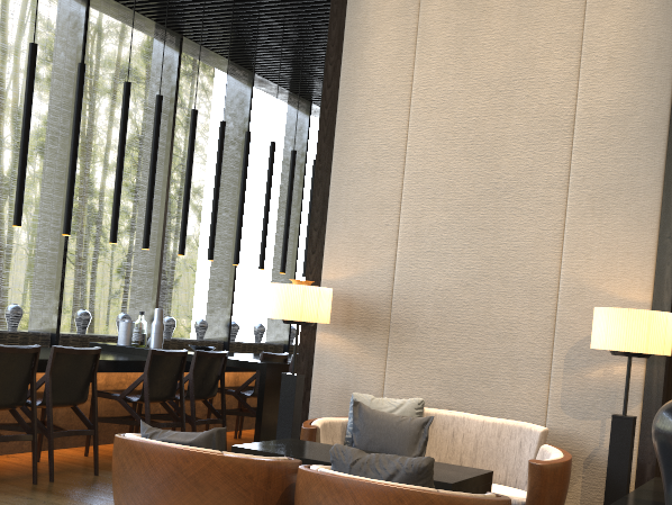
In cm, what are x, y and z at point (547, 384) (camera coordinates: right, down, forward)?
(115, 72, 552)

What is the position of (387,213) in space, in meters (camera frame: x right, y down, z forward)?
(0.30, -0.23, 6.03)

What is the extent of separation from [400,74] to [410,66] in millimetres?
74

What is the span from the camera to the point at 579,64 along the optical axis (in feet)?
18.5

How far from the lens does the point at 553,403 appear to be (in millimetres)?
5492

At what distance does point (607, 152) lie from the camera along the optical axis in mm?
5521

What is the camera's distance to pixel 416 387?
5830mm

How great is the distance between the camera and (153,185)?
318 inches

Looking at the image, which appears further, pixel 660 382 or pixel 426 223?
pixel 426 223

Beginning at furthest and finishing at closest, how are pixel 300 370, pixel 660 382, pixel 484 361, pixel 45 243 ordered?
pixel 45 243
pixel 300 370
pixel 484 361
pixel 660 382

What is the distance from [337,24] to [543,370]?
8.08ft

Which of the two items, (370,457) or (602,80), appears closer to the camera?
(370,457)

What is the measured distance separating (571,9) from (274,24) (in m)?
4.63

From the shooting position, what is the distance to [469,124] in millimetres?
5868

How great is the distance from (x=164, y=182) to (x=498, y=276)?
5.38m

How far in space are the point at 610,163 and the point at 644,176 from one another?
187 mm

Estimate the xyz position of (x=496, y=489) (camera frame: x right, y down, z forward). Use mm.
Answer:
(814, 1209, 5092)

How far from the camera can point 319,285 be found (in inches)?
243

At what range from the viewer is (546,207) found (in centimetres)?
562

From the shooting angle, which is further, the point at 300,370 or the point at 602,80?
the point at 300,370

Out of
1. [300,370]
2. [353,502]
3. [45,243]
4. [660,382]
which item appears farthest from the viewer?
[45,243]

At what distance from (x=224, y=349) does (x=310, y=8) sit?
13.7ft

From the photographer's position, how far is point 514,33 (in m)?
5.81
